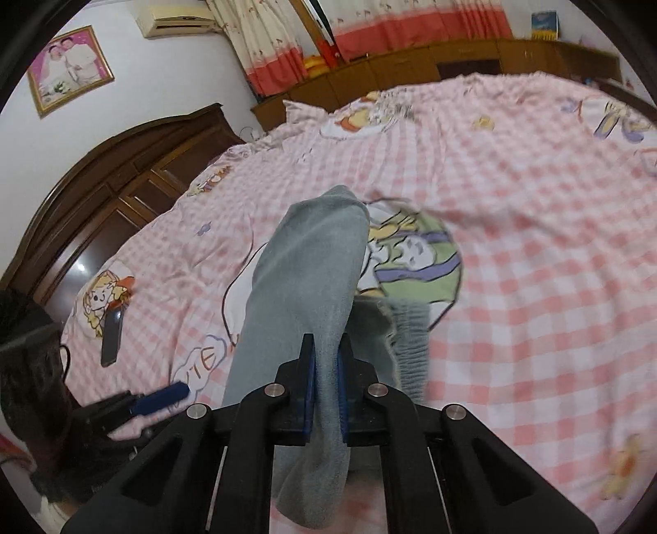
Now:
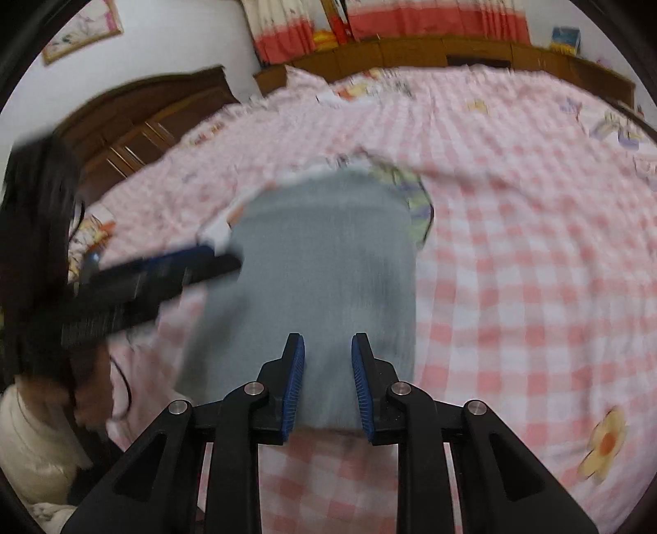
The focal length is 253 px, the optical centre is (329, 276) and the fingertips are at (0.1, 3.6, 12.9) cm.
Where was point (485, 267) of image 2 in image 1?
[517, 319]
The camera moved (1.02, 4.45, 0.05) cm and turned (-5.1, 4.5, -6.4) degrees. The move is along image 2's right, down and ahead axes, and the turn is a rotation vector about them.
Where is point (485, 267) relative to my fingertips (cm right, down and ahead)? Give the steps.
Match in image 1: (517, 319)
Lens distortion: too large to triangulate
Depth ≈ 18.5 cm
Right of the camera ≈ 13.2 cm
Down from the camera ≈ -0.7 cm
Offset = (right, down, depth) - fingertips = (13.2, -0.7, 18.5) - (0.1, 3.6, 12.9) = (13.1, -4.3, 5.6) cm
Between the fingers? no
